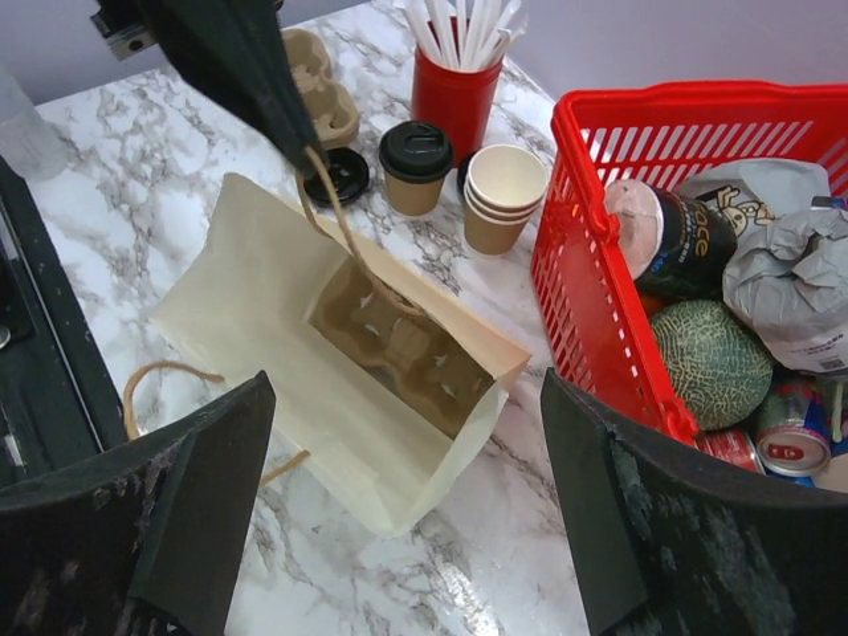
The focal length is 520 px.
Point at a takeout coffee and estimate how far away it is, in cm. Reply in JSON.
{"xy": [414, 194], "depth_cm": 62.4}
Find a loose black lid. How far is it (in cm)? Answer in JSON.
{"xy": [347, 174], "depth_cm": 68.8}
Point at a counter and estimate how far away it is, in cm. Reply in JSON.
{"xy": [119, 172], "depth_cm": 67.1}
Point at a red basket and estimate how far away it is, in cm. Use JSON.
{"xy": [579, 285], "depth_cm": 47.5}
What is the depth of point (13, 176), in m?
0.65
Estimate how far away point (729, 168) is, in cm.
49.3
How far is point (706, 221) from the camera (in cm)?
46.5
